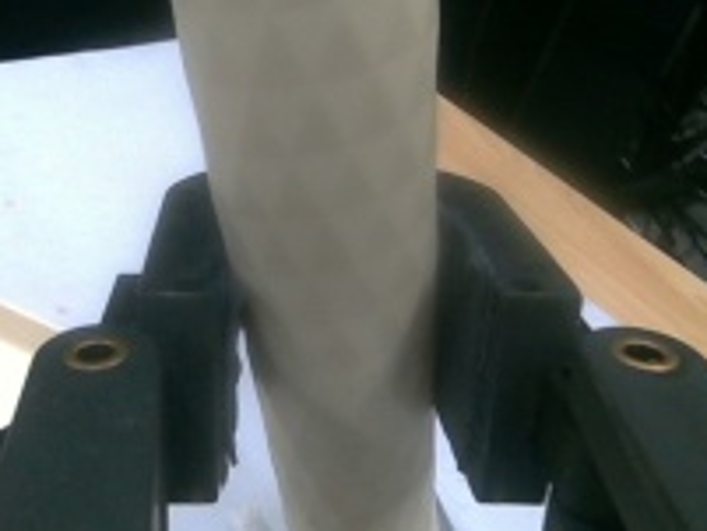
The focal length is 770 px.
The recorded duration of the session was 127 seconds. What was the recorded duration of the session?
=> 127 seconds
Of the spot at pixel [205, 68] and the spot at pixel [546, 181], which one is farther from the camera?
=> the spot at pixel [546, 181]
camera to the spot at pixel [490, 297] distance pls
=> 0.078 m
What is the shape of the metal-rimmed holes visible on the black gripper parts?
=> The metal-rimmed holes are round.
What is the distance between the camera and the spot @ [318, 145]?
=> 0.071 m
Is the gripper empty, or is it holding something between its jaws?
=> It is holding something
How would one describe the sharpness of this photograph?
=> Soft and somewhat blurry
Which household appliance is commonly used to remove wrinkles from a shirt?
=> A clothes iron
What is the range offset of the spot at pixel [694, 244] behind the spot at pixel [195, 402]?
=> 1.637 m
